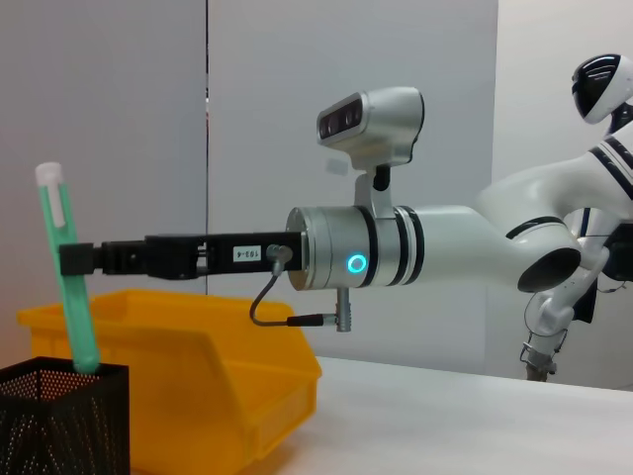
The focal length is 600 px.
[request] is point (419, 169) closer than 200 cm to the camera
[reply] Yes.
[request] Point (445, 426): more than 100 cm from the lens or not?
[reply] No.
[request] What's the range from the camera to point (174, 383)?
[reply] About 44.9 cm.
